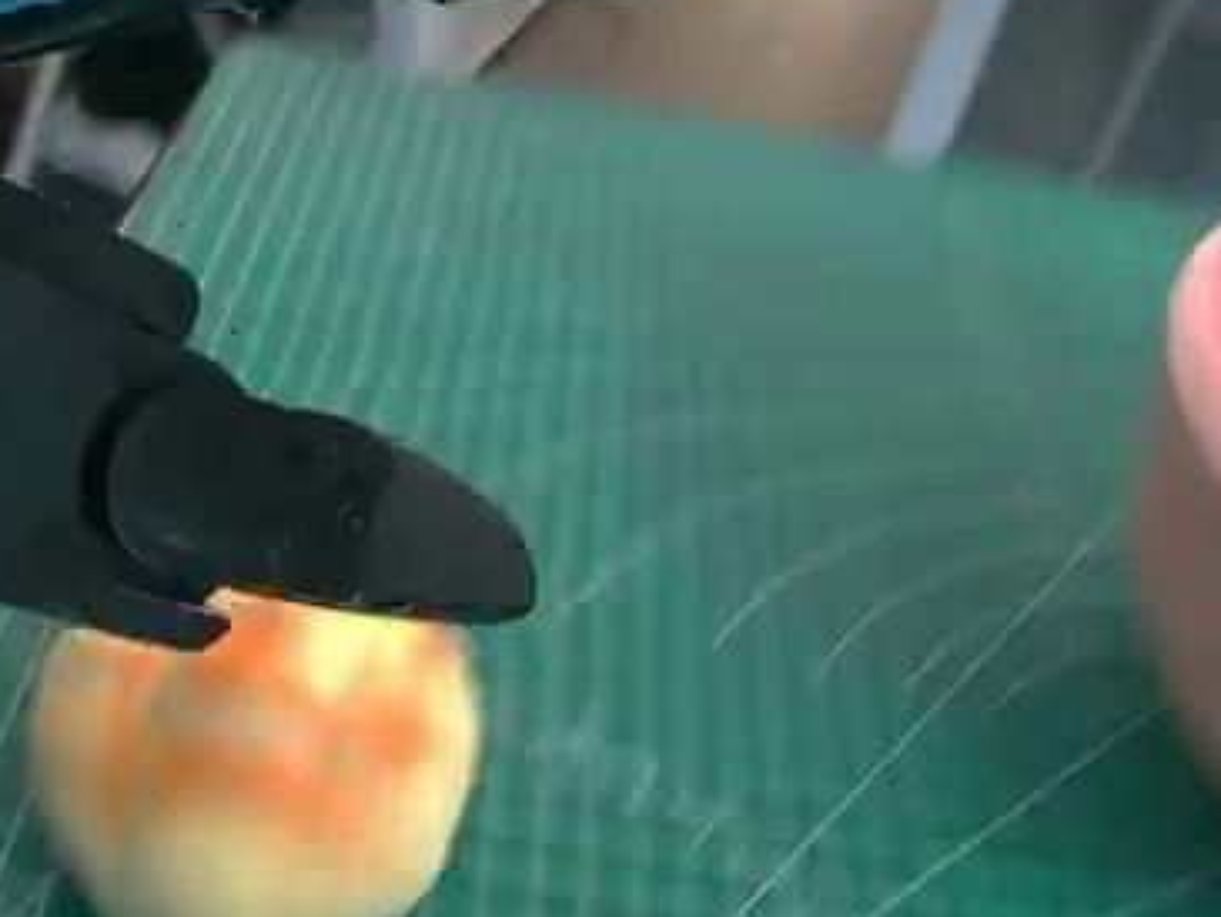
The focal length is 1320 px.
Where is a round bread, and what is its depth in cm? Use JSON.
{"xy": [252, 794], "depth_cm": 20.2}
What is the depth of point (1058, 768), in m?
0.28
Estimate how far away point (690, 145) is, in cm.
45.2
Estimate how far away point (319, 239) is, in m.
0.38
